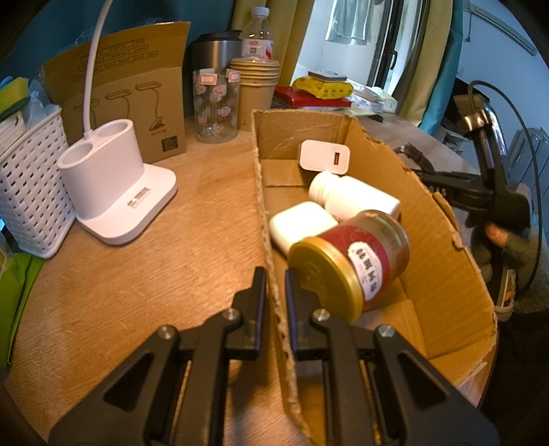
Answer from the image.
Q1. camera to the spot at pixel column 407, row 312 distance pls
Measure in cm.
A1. 12.5

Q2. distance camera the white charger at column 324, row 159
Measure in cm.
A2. 18.8

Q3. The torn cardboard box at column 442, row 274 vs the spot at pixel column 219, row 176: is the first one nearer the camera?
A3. Yes

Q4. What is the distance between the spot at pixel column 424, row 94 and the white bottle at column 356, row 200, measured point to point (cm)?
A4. 115.2

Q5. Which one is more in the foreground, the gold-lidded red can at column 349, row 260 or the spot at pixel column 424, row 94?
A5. gold-lidded red can at column 349, row 260

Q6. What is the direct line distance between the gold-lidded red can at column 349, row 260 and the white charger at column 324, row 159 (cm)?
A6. 12.2

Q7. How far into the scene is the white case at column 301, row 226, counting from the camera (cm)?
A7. 15.2

